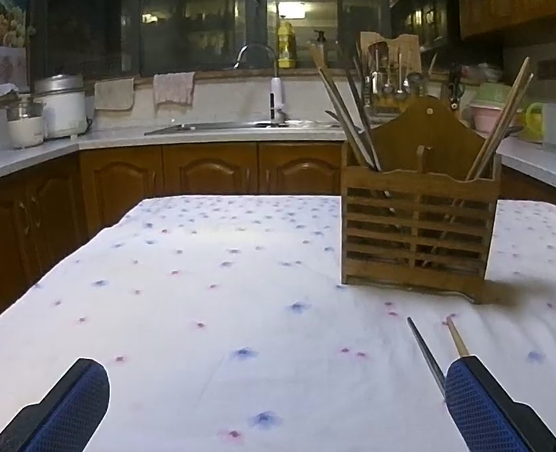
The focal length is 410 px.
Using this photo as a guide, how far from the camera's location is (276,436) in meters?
0.209

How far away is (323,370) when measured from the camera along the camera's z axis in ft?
0.880

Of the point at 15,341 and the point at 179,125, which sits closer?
the point at 15,341

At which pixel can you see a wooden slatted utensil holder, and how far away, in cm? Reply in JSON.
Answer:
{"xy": [417, 222], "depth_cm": 35.4}

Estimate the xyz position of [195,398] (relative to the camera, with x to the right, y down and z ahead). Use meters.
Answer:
(-0.052, 0.108, 0.241)

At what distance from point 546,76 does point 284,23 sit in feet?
4.008

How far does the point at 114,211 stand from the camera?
4.969ft

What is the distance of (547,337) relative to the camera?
0.282m

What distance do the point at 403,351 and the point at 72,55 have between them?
7.828 ft

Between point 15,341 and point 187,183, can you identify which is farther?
point 187,183

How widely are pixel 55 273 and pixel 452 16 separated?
86.11 inches

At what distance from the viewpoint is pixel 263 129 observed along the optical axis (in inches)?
56.55

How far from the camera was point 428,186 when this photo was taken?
34.0cm

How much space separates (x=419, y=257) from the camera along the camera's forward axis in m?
0.362

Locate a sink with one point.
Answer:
[227, 126]

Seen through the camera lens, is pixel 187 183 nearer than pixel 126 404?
No

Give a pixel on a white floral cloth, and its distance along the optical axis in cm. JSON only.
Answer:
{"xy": [227, 340], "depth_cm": 30.5}

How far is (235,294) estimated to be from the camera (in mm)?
377

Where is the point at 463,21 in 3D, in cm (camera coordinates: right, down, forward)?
(91.3, -101.4, 171.8)

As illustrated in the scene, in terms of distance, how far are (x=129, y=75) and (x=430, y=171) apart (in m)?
2.020
